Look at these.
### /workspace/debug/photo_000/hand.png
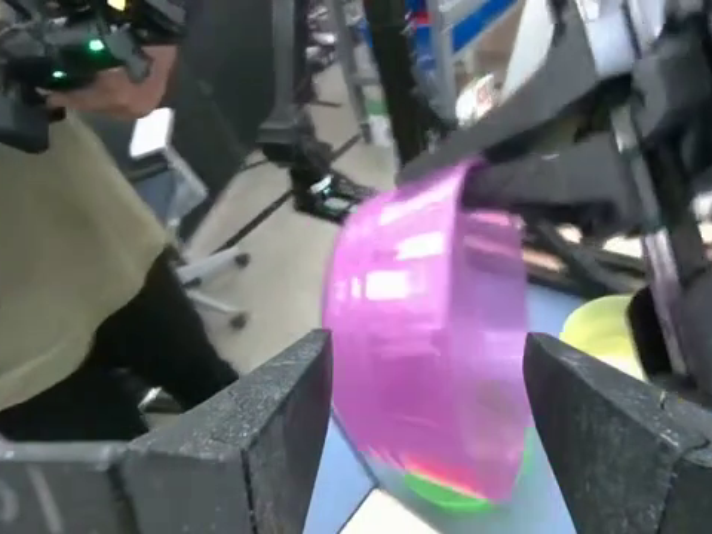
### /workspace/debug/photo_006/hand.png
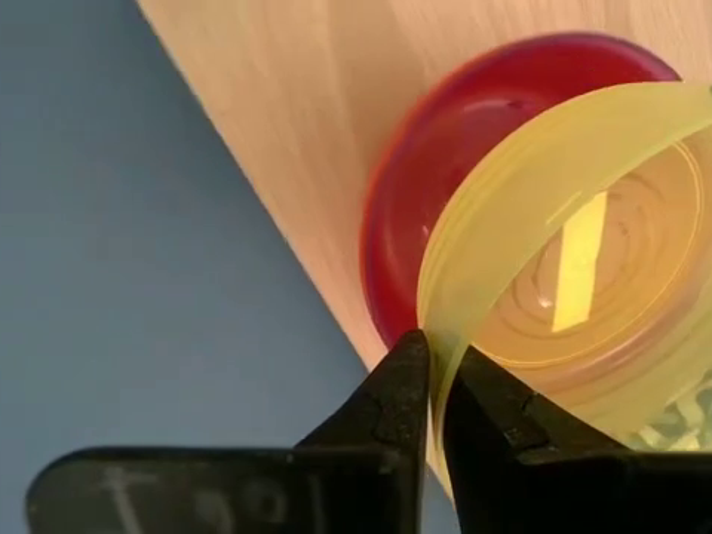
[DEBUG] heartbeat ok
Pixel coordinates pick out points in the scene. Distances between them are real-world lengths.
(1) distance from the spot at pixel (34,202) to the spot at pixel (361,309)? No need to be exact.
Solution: 0.14 metres.
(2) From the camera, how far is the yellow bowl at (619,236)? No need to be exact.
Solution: 0.13 metres.
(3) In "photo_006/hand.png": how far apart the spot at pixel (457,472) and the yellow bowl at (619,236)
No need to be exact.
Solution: 0.09 metres.
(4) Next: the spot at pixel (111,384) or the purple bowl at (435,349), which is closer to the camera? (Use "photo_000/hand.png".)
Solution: The purple bowl at (435,349).
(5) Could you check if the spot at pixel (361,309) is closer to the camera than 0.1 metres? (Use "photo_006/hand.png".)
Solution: No.
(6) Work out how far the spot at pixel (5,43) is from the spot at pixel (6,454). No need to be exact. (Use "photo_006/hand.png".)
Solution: 0.18 metres.
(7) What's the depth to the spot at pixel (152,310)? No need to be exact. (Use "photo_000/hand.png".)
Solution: 0.71 metres.
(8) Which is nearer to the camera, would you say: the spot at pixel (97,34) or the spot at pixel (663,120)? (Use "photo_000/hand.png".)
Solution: The spot at pixel (663,120).
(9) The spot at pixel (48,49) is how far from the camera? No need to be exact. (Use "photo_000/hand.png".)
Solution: 0.43 metres.
